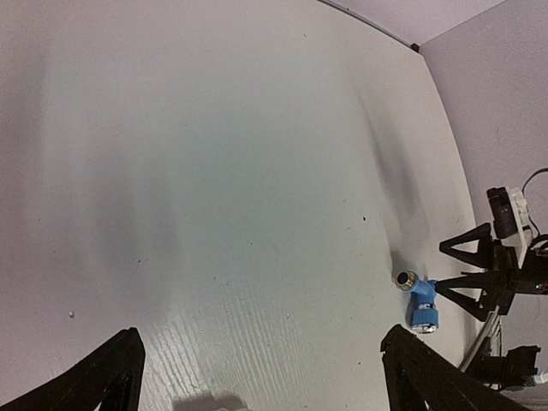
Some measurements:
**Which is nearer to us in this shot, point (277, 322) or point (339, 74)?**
Point (277, 322)

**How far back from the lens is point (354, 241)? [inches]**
12.2 inches

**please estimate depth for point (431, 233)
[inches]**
16.7 inches

